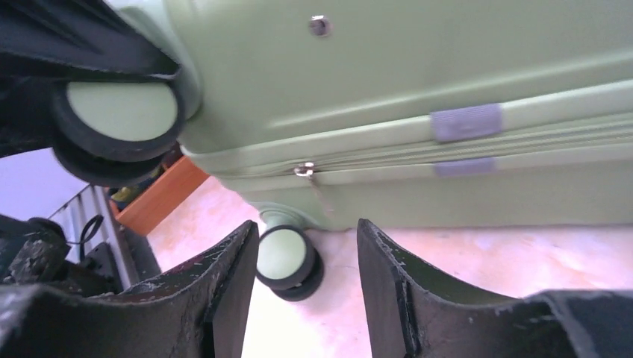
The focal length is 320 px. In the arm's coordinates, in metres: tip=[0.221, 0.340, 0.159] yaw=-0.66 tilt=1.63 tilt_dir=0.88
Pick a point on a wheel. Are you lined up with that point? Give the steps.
Wheel: pixel (119, 119)
Spot straight below the gripper: (386, 330)
Error right in the picture ≈ -0.066 m
Error up in the picture ≈ 0.034 m
Picture right, in the arm's axes = (cos(yaw), sin(yaw)) = (cos(-0.66), sin(-0.66)) = (0.790, -0.613)
Picture up, in the arm's axes = (-sin(yaw), cos(yaw)) = (0.613, 0.790)
Move = error right · picture right + error up · picture up = -0.066 · (0.790, -0.613) + 0.034 · (0.613, 0.790) = (-0.031, 0.067) m
Target = tip + move = (0.221, 0.340) + (-0.031, 0.067) = (0.190, 0.407) m
Length of the move = √((-0.031)² + 0.067²) = 0.074 m
Lined up (within 0.02 m)? 0.074 ≥ 0.02, so no
